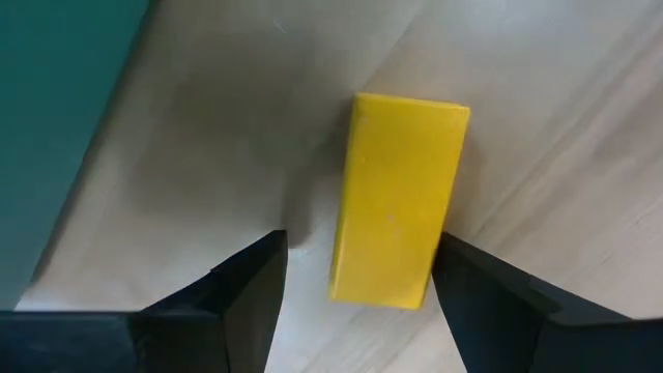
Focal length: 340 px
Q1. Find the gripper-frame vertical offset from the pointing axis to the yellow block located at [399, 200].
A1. Up: 2.2 centimetres.

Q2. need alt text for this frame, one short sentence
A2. A yellow block sits between two black gripper fingers on a pale surface, with a teal object at the left edge.

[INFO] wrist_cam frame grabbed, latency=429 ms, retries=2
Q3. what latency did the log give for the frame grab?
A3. 429 ms

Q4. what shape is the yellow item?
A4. rectangular block

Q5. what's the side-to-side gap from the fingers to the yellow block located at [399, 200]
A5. Right: 0.8 centimetres.

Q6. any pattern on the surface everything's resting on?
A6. It has soft diagonal streaks, a bit like wood grain.

